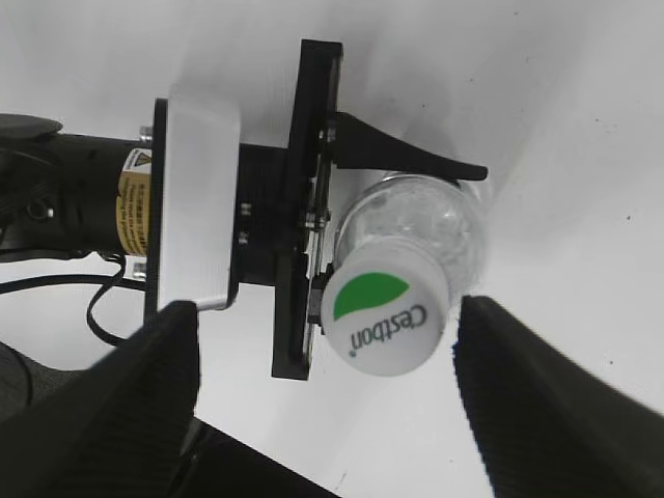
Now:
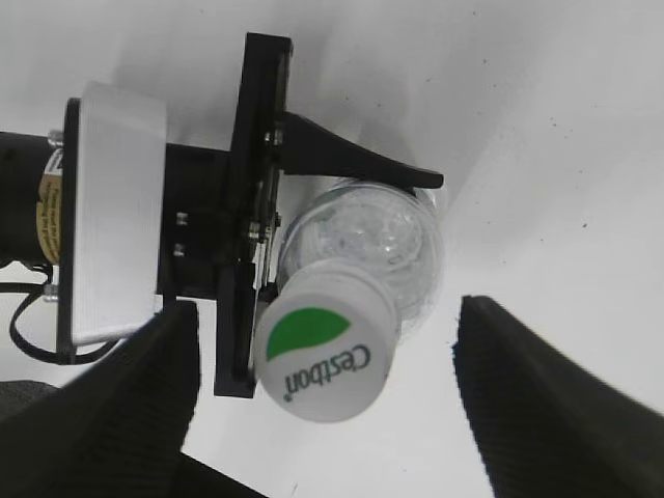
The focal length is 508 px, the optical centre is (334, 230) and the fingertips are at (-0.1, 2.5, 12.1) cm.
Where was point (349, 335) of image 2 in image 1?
[408, 296]
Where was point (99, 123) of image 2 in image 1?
[184, 121]
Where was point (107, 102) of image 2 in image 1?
[191, 100]
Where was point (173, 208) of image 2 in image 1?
[238, 200]
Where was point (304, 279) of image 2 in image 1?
[364, 250]
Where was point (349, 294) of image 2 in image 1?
[406, 261]
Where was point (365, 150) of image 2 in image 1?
[411, 146]
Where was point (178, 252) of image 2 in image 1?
[243, 240]
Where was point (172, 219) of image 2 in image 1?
[238, 209]
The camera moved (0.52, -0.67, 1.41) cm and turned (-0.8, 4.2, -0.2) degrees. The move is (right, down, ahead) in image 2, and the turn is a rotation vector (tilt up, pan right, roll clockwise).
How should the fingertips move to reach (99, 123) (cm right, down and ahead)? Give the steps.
Match in image 1: (184, 121)
Lens distortion: small
With the camera's turn undone = (184, 121) rotated by (0.8, -4.2, 0.2) degrees = (142, 110)
Parallax in x = 142 - 99 = 43 px
Pixels from centre = 142 - 334 = -192 px
Depth = (focal length × move right - pixels from centre × move ahead) / parallax = (508 × 0.52 - (-192) × 1.41) / 43 = (264.16 - (-270.72)) / 43 = 534.88 / 43 = 12.4 cm
Right of the camera = (x - centre x) × depth / focal length = (99 - 334) × 12.4 / 508 = -5.7 cm
Down from the camera = (y - centre y) × depth / focal length = (123 - 230) × 12.4 / 508 = -2.6 cm
From the fingertips = (right, down, depth) - fingertips = (-5.7, -2.6, 12.4) - (-0.1, 2.5, 12.1) = (-5.6, -5.1, 0.3) cm
If I closed now, would that point be between the fingertips? no
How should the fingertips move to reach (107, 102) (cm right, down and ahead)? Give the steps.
Match in image 1: (191, 100)
Lens distortion: small
With the camera's turn undone = (191, 100) rotated by (0.8, -4.2, 0.2) degrees = (150, 89)
Parallax in x = 150 - 107 = 43 px
Pixels from centre = 150 - 334 = -184 px
Depth = (focal length × move right - pixels from centre × move ahead) / parallax = (508 × 0.52 - (-184) × 1.41) / 43 = (264.16 - (-259.44)) / 43 = 523.6 / 43 = 12.2 cm
Right of the camera = (x - centre x) × depth / focal length = (107 - 334) × 12.2 / 508 = -5.5 cm
Down from the camera = (y - centre y) × depth / focal length = (102 - 230) × 12.2 / 508 = -3.1 cm
From the fingertips = (right, down, depth) - fingertips = (-5.5, -3.1, 12.2) - (-0.1, 2.5, 12.1) = (-5.4, -5.6, 0.1) cm
If I closed now, would that point be between the fingertips? no
